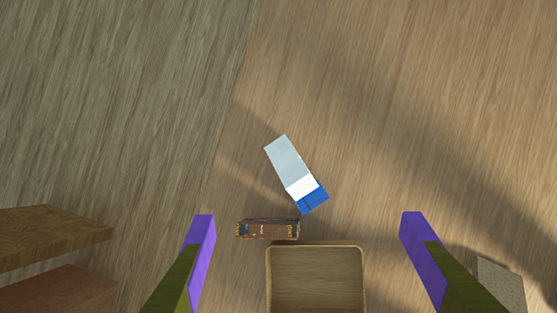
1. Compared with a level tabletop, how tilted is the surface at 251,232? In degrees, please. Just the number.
0
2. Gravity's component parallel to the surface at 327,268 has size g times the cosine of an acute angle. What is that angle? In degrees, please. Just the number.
90
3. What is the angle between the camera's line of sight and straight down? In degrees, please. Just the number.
8
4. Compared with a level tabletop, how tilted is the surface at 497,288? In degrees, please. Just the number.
44
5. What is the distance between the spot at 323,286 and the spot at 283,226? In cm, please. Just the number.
14.2
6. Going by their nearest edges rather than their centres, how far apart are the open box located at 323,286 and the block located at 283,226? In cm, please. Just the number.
1.5
